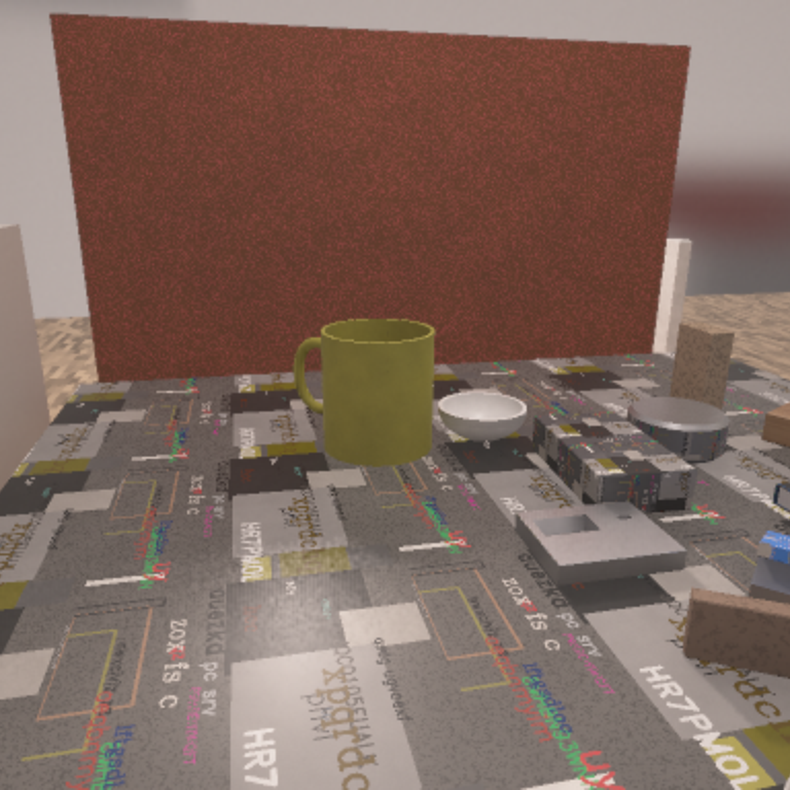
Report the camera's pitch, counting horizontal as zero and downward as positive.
About 18 degrees
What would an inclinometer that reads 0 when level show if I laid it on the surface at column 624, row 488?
About 90 degrees
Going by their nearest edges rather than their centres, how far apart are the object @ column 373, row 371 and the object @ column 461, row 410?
About 11 mm
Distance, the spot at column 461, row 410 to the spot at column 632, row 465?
About 206 mm
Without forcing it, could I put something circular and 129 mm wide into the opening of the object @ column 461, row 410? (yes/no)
No
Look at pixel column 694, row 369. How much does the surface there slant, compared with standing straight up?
About 0 degrees
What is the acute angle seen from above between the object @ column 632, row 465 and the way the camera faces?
About 10 degrees
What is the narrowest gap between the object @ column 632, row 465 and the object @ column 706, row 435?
About 12 mm
